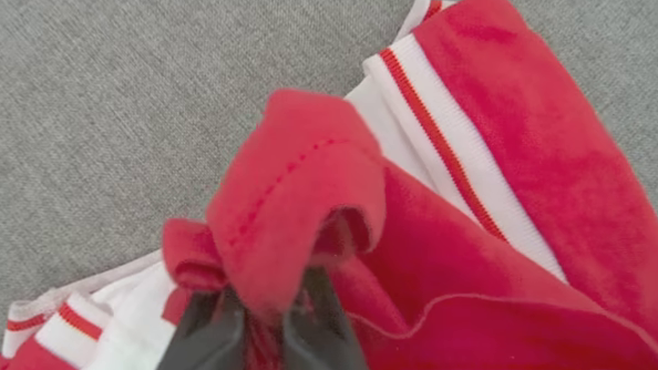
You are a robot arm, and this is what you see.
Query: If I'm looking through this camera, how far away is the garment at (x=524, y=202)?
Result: The garment at (x=524, y=202) sits about 0.166 meters away.
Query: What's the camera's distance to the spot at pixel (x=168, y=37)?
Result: About 0.165 meters.
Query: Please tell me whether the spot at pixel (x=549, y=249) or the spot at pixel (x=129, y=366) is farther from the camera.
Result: I think the spot at pixel (x=549, y=249).
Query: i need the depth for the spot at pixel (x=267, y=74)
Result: About 0.169 meters from the camera.
